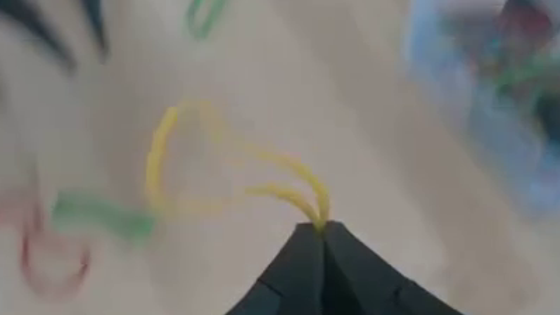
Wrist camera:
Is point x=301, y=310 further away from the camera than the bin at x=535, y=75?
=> nope
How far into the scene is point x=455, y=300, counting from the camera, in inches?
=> 11.8 in, roughly.
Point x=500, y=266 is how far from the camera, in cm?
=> Maybe 31.2 cm.
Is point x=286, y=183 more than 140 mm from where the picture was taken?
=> yep
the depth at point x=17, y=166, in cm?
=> 33.2 cm, roughly.
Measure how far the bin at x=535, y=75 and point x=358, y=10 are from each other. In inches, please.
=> 6.0 in
